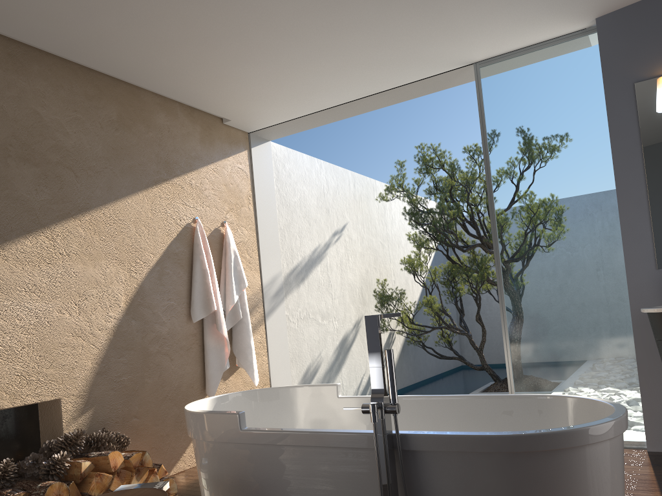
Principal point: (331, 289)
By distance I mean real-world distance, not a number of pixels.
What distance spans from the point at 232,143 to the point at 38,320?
8.54 feet

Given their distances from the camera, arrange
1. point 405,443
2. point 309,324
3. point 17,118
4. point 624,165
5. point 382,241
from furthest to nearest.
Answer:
point 382,241 → point 309,324 → point 624,165 → point 17,118 → point 405,443

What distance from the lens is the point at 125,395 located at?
409cm

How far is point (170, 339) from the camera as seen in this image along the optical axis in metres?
4.51

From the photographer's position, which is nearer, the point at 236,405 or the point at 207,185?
the point at 236,405

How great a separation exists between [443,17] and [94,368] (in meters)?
3.32

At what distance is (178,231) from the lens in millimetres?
4709

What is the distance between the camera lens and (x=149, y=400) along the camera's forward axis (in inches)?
168

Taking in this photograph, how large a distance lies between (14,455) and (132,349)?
1.01 m

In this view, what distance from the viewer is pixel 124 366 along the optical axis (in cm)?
411

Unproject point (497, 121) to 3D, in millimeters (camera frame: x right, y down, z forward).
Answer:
(1296, -1312, 4453)

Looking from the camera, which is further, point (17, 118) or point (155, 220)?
point (155, 220)

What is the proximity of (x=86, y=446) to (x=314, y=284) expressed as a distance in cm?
330

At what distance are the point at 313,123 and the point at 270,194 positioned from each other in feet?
2.78

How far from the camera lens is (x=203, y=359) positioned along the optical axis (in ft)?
15.8

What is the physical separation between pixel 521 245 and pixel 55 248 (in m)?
3.31

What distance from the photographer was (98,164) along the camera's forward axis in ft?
13.5

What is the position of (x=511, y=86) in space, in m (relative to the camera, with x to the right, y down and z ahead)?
(1.39, -1.56, 4.40)

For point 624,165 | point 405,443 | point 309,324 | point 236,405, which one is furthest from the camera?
point 309,324

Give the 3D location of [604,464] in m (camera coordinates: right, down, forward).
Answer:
(0.96, 0.62, 2.01)

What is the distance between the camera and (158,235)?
4.52 meters

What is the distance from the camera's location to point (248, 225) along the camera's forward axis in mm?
5526

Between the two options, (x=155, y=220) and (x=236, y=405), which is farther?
(x=155, y=220)
